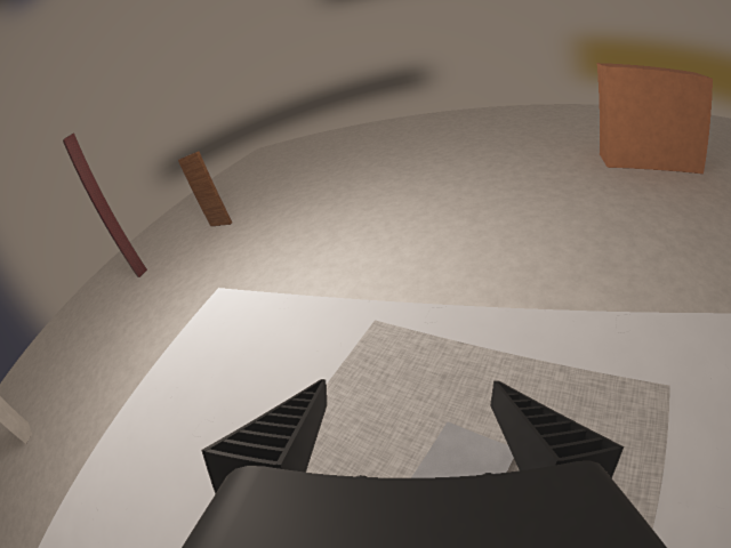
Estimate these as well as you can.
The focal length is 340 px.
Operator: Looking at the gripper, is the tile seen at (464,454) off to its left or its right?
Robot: Right.
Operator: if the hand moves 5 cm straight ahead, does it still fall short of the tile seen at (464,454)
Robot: Yes.
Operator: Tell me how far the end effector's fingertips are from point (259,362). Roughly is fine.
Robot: 34 cm.
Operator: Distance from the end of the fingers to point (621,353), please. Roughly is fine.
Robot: 29 cm.
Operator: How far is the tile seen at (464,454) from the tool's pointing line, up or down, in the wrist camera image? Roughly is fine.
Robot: Down by 12 cm.
